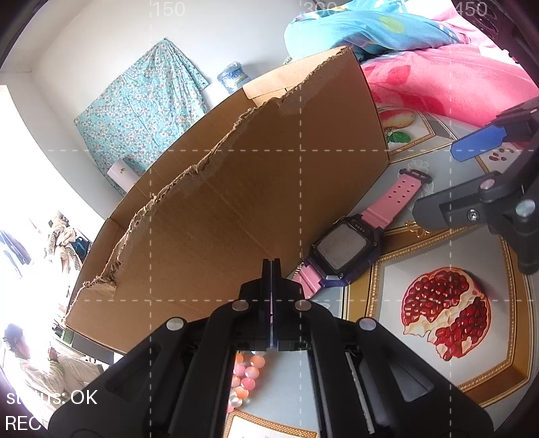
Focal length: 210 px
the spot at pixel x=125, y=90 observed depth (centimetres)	134.6
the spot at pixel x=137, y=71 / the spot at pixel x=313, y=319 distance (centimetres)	226.7
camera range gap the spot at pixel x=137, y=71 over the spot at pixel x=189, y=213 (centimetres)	119.4
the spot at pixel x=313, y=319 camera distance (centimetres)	6.9
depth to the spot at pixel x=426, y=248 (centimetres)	12.7
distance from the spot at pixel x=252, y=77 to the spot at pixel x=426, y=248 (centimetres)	217.9
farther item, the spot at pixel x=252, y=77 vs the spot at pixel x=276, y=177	spot at pixel x=252, y=77
